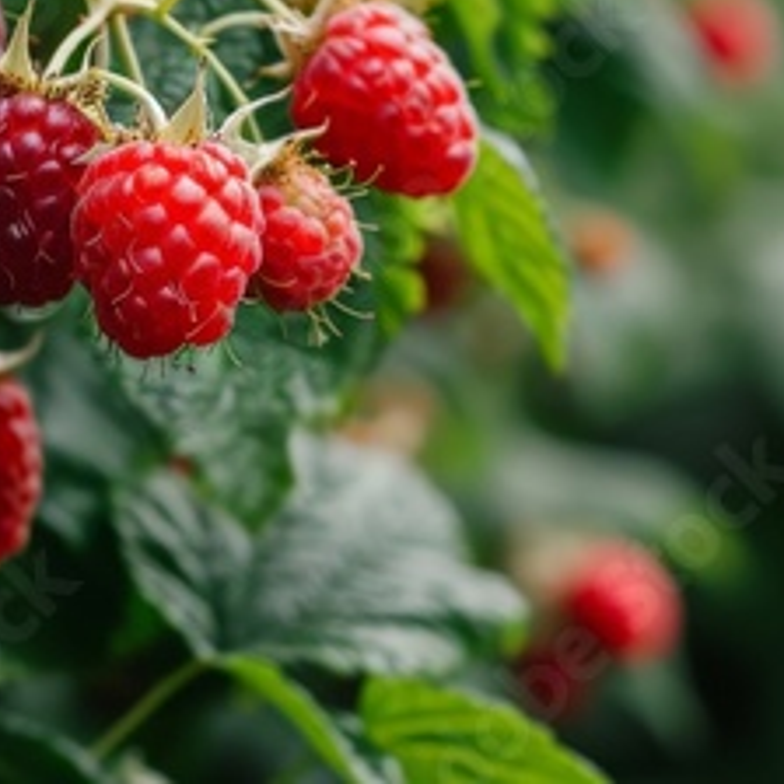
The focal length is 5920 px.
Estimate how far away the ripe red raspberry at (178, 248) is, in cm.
56.9
